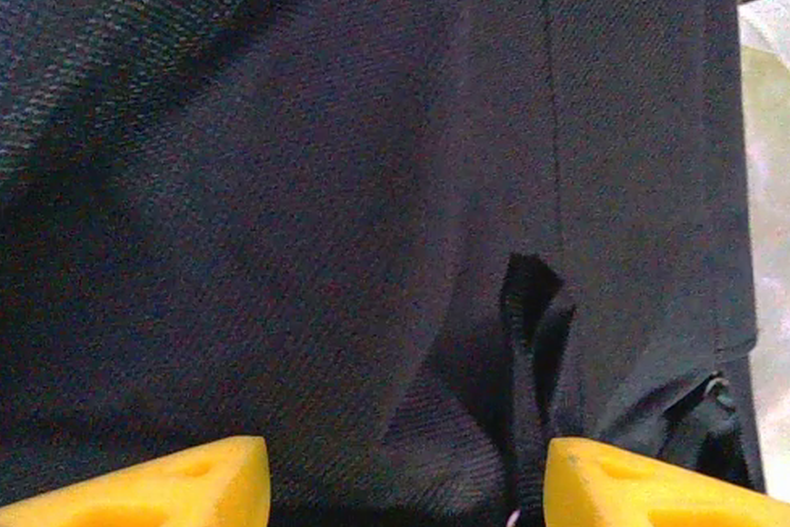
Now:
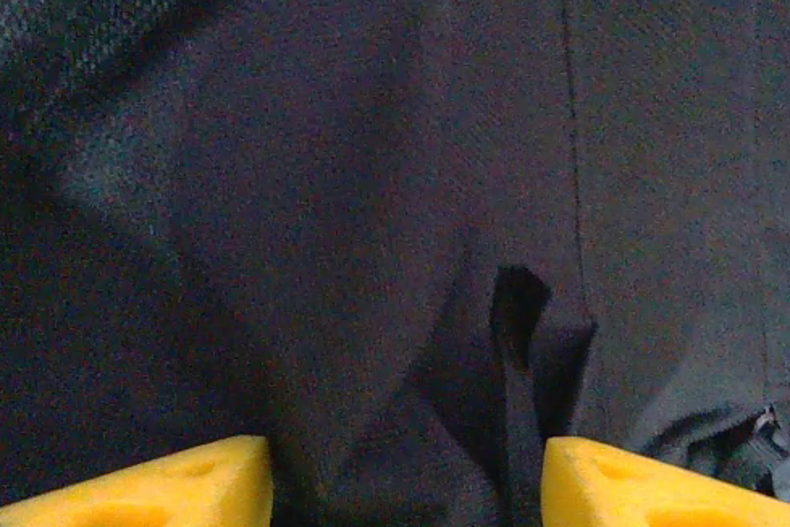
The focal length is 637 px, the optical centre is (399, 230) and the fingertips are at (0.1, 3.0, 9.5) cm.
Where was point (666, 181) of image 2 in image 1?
[631, 171]
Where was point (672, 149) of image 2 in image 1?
[637, 142]
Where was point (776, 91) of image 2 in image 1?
[720, 92]
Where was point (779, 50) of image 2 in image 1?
[726, 60]
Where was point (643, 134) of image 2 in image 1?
[613, 130]
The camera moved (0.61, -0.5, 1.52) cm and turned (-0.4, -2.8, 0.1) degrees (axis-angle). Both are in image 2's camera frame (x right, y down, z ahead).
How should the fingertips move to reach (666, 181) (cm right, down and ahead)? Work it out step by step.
Match in image 1: (631, 171)
Lens distortion: small
Without the rotation = (631, 171) rotated by (0.4, 2.8, -0.1) degrees = (667, 165)
Disparity in y = 165 - 181 = -16 px
Pixels from centre = 165 - 230 = -65 px
Depth = (focal length × move down - pixels from centre × move ahead) / disparity = (637 × (-0.5) - (-65) × 1.52) / (-16) = (-318.5 - (-98.8)) / (-16) = -219.7 / (-16) = 13.7 cm
Right of the camera = (x - centre x) × depth / focal length = (666 - 399) × 13.7 / 637 = 5.7 cm
Down from the camera = (y - centre y) × depth / focal length = (181 - 230) × 13.7 / 637 = -1.1 cm
From the fingertips = (right, down, depth) - fingertips = (5.7, -1.1, 13.7) - (0.1, 3.0, 9.5) = (5.6, -4.1, 4.2) cm
Between the fingers? no
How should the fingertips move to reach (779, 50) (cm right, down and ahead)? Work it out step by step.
Match in image 1: (726, 60)
Lens distortion: small
Without the rotation = (726, 60) rotated by (0.4, 2.8, -0.1) degrees = (767, 50)
Disparity in x = 767 - 779 = -12 px
Pixels from centre = 767 - 399 = 368 px
Depth = (focal length × move right - pixels from centre × move ahead) / disparity = (637 × 0.61 - 368 × 1.52) / (-12) = (388.57 - 559.36) / (-12) = -170.79 / (-12) = 14.2 cm
Right of the camera ≈ 8.6 cm
Down from the camera ≈ -4.1 cm
From the fingertips = (right, down, depth) - fingertips = (8.6, -4.1, 14.2) - (0.1, 3.0, 9.5) = (8.5, -7.1, 4.7) cm
Between the fingers? no
